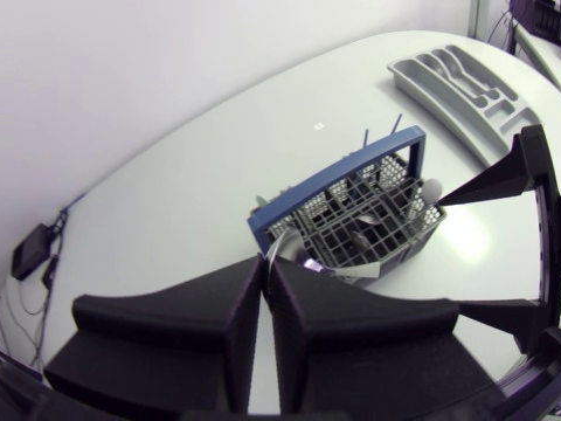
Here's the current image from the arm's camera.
Of the grey drawer organizer at (x=461, y=85) and point (x=152, y=353), the camera is farther from the grey drawer organizer at (x=461, y=85).
Looking at point (x=360, y=87) and point (x=437, y=137), what sits nearer the lens is point (x=437, y=137).
Between point (x=57, y=125) and point (x=113, y=18), the object deeper in the scene is point (x=57, y=125).
The camera sees point (x=87, y=30) at a depth of 37 centimeters.
The depth of point (x=333, y=9) is 61 centimeters.
The estimated distance from the grey drawer organizer at (x=461, y=85) to point (x=87, y=30) is 90 centimeters.
The 3D distance between point (x=437, y=137) and point (x=333, y=9) comes to 49 centimeters.
